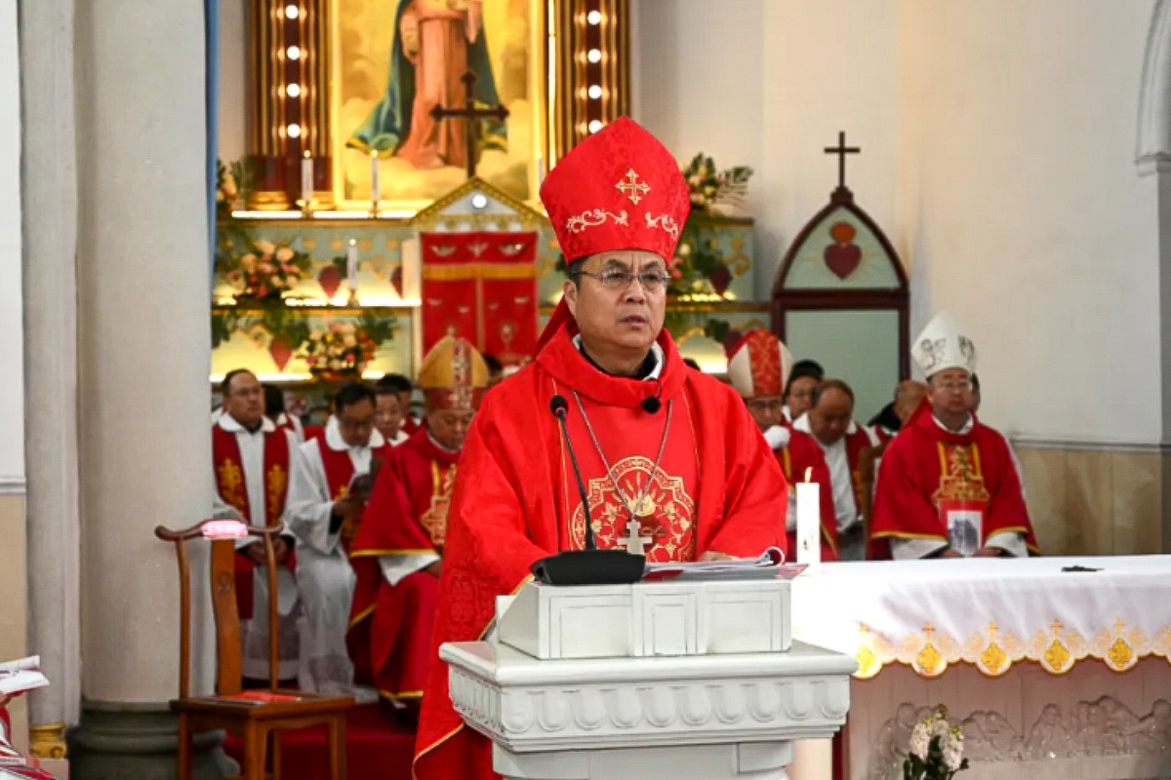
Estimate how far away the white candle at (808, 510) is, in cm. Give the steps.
Opposite edges: (808, 468), (808, 564)
Actual size across the view ≈ 25.4 cm
Apparent size = 564 - 468 = 96 px
Focal length ≈ 3300 px
Distance = focal length * actual size / apparent size = 3300 * 25.4 / 96 = 873.1 cm
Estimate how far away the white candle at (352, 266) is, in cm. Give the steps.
Opposite edges: (353, 238), (353, 287)
Actual size across the view ≈ 33.3 cm
Apparent size = 287 - 238 = 49 px
Distance = focal length * actual size / apparent size = 3300 * 33.3 / 49 = 2242.7 cm
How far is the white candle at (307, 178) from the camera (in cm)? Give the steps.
Opposite edges: (308, 150), (305, 212)
Actual size across the view ≈ 43.1 cm
Apparent size = sqrt((308 - 305)^2 + (212 - 150)^2) = 62 px
Distance = focal length * actual size / apparent size = 3300 * 43.1 / 62 = 2294.0 cm
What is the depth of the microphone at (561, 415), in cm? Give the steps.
Opposite edges: (557, 394), (589, 550)
Actual size across the view ≈ 29.5 cm
Apparent size = sqrt((589 - 557)^2 + (550 - 394)^2) = 159 px
Distance = focal length * actual size / apparent size = 3300 * 29.5 / 159 = 612.3 cm
